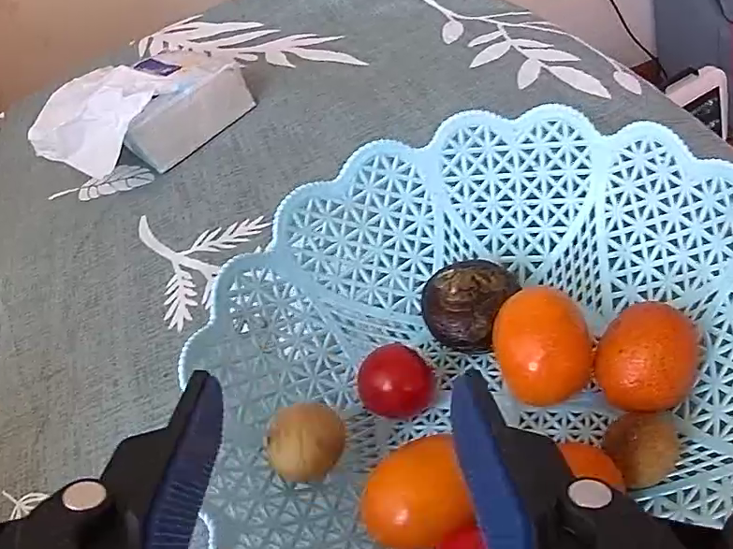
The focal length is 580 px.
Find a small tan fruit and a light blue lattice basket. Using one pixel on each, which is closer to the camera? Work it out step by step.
Small tan fruit: pixel (303, 440), depth ≈ 17.2 cm
Light blue lattice basket: pixel (621, 217), depth ≈ 21.4 cm
Depths: 17.2 < 21.4
Closer: small tan fruit
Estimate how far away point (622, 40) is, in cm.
139.0
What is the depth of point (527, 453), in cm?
8.7
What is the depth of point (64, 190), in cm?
43.6
